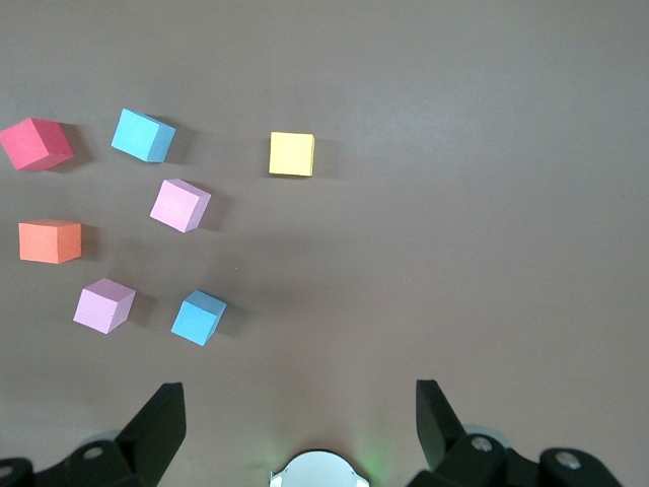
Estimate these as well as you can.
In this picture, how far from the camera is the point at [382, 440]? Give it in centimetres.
roughly 73 cm

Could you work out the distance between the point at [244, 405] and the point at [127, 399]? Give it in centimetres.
roughly 22 cm

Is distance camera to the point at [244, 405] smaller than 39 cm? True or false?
false

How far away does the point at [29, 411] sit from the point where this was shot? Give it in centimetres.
roughly 75 cm

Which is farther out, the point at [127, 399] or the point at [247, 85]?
the point at [127, 399]

